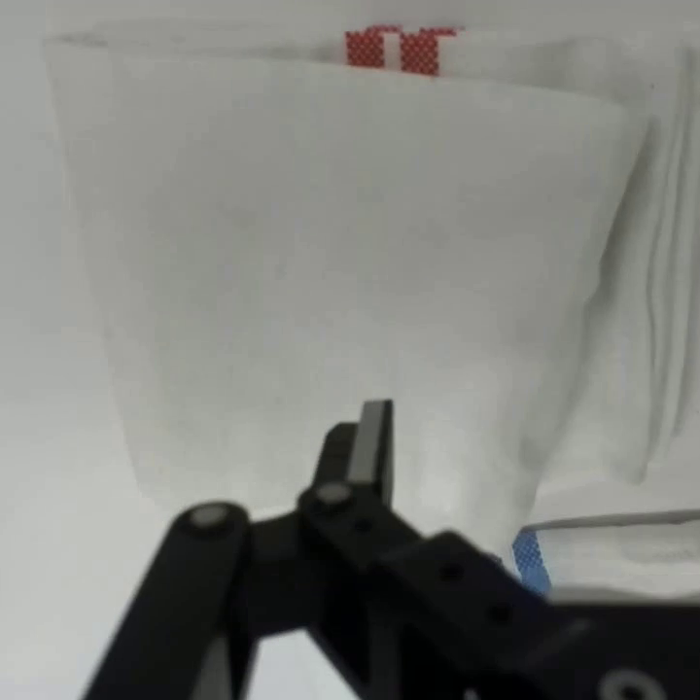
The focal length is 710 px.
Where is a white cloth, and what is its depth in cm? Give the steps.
Pixel: (345, 217)
Edge pixels: (88, 263), (580, 327)
Span in the image = sqrt((580 - 88)**2 + (327 - 263)**2) = 496 px
Physical span ~ 16.1 cm
Depth = focal length * physical span / span in the image = 710 * 16.1 / 496 = 23.0 cm
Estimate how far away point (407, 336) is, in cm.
23.8
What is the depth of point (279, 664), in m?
0.326
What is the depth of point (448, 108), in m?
0.199
